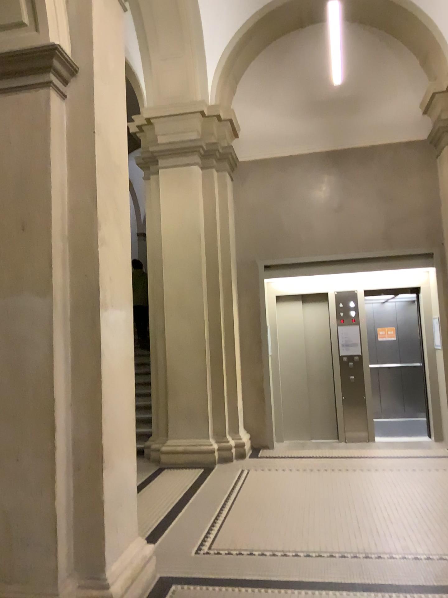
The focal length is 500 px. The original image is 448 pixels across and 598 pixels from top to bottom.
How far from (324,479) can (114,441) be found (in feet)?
9.09

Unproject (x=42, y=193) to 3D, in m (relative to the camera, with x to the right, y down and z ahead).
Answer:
(-1.03, -0.56, 2.82)

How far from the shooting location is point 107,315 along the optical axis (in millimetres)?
3000

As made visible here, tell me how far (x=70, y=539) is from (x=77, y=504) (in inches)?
7.3

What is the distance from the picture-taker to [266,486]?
4965mm

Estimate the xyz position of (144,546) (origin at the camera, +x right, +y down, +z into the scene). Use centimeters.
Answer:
(-53, 171, 333)

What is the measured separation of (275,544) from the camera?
3.65m

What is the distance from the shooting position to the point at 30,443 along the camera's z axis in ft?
8.76

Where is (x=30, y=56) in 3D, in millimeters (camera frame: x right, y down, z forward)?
(-1105, -1354, 2840)

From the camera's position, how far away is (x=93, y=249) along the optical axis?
2.90 metres

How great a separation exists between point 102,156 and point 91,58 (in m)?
0.62

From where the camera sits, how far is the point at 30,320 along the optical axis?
2744 mm

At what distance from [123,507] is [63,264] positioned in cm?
151

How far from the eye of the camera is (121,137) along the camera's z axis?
338cm

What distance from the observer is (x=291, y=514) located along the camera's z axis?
13.9ft

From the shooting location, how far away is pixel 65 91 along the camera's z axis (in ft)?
9.41

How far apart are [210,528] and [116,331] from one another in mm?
1977

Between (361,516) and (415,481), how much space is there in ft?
2.90
